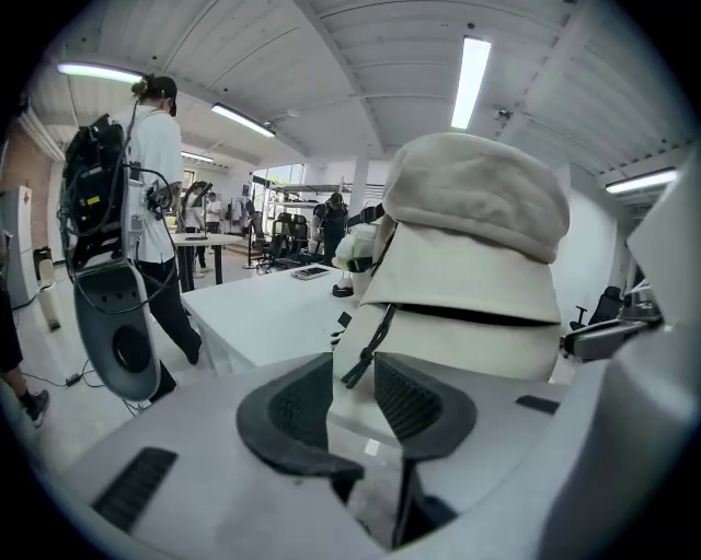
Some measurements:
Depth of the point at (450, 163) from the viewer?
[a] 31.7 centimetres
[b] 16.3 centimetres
b
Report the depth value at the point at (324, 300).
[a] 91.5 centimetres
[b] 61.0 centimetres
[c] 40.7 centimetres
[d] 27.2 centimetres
c
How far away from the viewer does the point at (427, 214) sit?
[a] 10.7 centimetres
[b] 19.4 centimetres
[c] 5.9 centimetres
b
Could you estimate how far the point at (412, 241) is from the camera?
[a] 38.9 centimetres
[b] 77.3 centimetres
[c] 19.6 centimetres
c
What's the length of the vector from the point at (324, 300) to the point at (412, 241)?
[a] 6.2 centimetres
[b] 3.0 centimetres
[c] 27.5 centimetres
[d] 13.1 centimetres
c
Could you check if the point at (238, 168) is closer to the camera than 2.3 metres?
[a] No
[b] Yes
a
